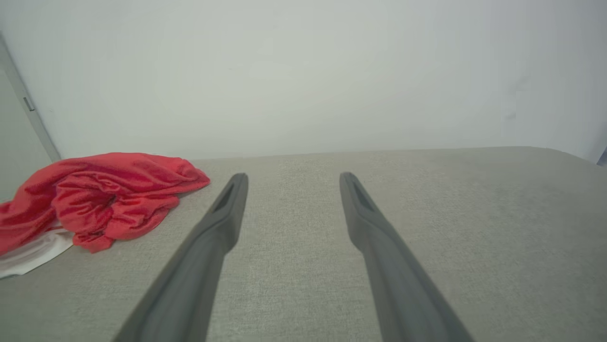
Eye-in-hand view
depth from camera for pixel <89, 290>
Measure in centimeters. Looks like 21.5 cm.
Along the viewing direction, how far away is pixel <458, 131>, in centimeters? Its depth is about 71.5 cm.
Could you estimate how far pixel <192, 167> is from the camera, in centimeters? 35.1 cm.
